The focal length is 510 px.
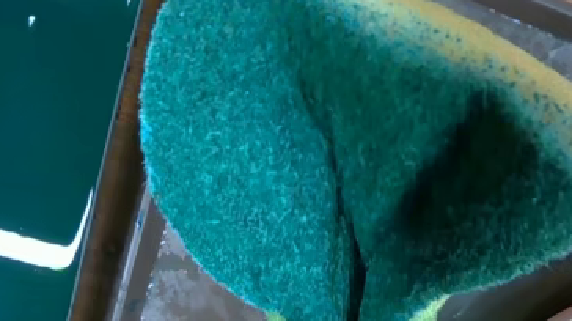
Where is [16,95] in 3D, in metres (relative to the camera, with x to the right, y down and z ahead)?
(-0.122, -0.030, 0.248)

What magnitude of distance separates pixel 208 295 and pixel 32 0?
16.8cm

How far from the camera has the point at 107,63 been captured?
244 millimetres

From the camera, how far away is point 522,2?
0.233m

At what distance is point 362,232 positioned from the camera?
0.076 meters

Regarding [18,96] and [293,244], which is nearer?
[293,244]

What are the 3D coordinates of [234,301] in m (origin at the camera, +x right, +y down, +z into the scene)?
(-0.028, 0.079, 0.292)

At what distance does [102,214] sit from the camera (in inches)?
10.68

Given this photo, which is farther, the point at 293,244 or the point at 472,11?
the point at 472,11

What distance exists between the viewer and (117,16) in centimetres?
23.7

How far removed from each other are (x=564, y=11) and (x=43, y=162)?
0.263m

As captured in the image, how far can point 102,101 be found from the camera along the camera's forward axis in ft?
0.822

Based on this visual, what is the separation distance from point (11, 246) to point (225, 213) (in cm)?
23.5

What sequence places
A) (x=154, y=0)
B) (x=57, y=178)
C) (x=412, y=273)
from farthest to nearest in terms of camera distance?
1. (x=57, y=178)
2. (x=154, y=0)
3. (x=412, y=273)

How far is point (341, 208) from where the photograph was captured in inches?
3.00

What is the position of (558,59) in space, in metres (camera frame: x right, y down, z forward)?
(0.142, -0.053, 0.249)

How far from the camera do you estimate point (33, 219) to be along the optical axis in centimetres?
26.9

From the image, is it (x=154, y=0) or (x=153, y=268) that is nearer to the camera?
(x=154, y=0)

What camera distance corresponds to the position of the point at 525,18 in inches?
9.47

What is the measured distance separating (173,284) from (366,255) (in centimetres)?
22.8

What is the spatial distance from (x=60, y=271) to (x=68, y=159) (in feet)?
0.204

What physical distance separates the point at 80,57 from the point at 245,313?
0.524ft

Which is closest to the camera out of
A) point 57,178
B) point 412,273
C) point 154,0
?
point 412,273
